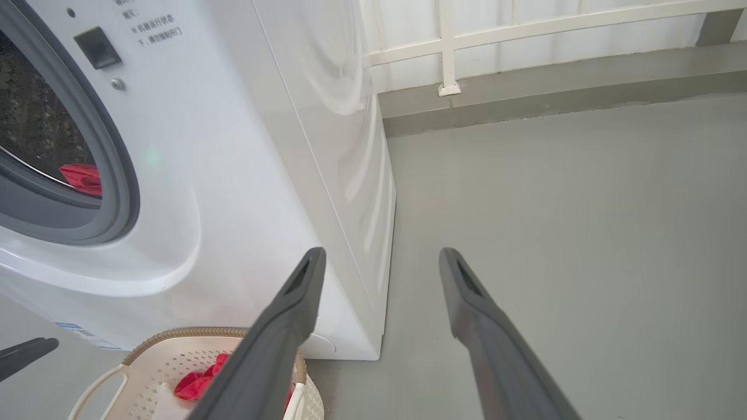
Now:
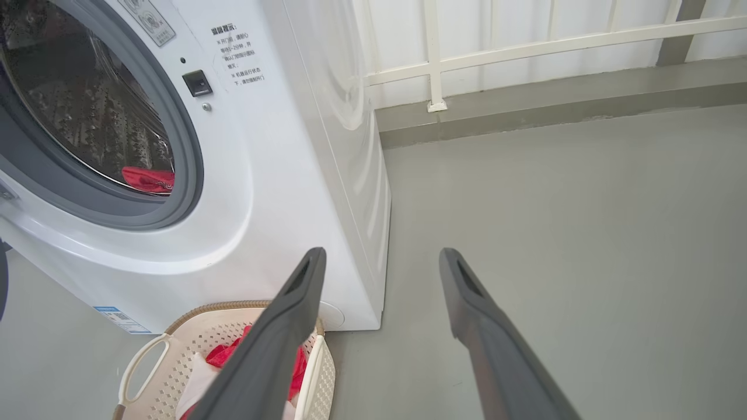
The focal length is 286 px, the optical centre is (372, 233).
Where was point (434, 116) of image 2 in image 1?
[446, 100]
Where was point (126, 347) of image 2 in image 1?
[99, 364]
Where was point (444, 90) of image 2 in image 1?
[458, 71]
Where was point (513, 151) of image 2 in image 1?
[535, 141]
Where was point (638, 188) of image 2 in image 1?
[686, 187]
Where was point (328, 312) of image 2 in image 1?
[316, 343]
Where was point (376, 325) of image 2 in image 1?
[373, 356]
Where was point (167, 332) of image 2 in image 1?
[124, 363]
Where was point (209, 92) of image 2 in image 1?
[116, 62]
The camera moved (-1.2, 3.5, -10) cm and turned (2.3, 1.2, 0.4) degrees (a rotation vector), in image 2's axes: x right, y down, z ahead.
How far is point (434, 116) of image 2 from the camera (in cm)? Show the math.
In image 1: (446, 100)
Lens distortion: small
Corrected for the turn = (446, 100) rotated by (-2.3, -1.2, -0.4) degrees = (438, 114)
Shift in x = 438 − 434 = 4 px, too small to triangulate
Depth ≈ 113.7 cm
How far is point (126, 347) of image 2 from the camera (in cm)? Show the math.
In image 1: (99, 364)
Lens distortion: too large to triangulate
Depth ≈ 67.6 cm
